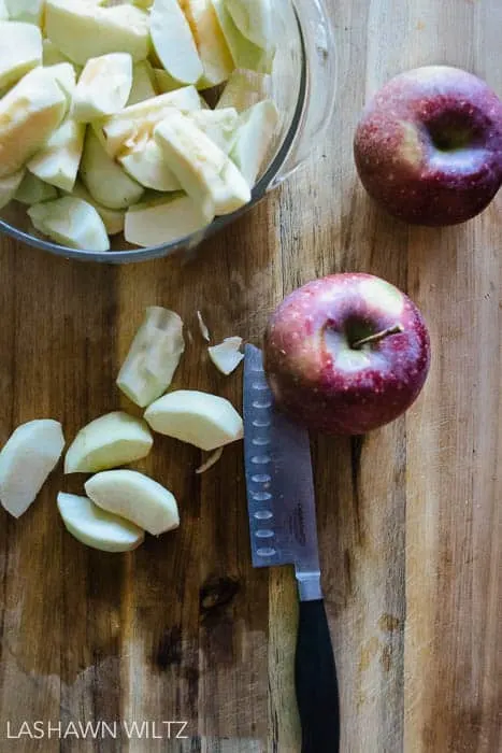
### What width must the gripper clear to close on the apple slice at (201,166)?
0.026 m

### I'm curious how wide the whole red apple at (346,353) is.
0.084 m

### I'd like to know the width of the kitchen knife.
0.034 m

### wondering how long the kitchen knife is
0.224 m

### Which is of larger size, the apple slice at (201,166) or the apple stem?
the apple slice

